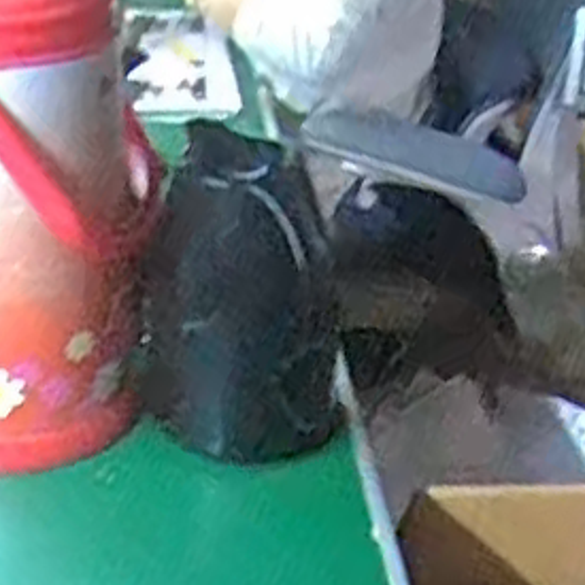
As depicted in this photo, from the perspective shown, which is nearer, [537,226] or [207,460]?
[207,460]

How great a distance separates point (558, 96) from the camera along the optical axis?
1.38 metres

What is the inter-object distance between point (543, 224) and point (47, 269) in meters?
0.84

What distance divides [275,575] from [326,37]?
2.207 ft

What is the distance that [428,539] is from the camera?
2.928ft

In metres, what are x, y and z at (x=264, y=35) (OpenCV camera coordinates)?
(-0.031, -0.292, 1.394)

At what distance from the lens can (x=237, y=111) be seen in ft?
4.25

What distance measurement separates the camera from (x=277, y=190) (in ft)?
2.35

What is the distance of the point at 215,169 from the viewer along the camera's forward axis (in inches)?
28.50

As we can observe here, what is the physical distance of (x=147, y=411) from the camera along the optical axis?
0.81 m

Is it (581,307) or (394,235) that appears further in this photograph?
(581,307)

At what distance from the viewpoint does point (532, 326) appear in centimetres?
155.6

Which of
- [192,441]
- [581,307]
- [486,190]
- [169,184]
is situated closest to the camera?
[169,184]

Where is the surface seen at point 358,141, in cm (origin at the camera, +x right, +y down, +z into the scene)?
(7.4, -16.9, 136.9)

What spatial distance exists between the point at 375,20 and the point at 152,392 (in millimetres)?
636

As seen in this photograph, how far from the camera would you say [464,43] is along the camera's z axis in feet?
5.60

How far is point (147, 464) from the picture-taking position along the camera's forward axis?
789mm

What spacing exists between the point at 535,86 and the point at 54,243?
967mm

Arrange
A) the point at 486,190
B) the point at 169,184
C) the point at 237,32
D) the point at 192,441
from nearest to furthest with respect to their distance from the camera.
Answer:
the point at 169,184, the point at 192,441, the point at 486,190, the point at 237,32

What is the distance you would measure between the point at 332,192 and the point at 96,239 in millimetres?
728

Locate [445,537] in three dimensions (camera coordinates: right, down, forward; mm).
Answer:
(113, 181, 889)

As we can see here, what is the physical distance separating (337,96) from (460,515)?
587 mm

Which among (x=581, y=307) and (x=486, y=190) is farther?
(x=581, y=307)
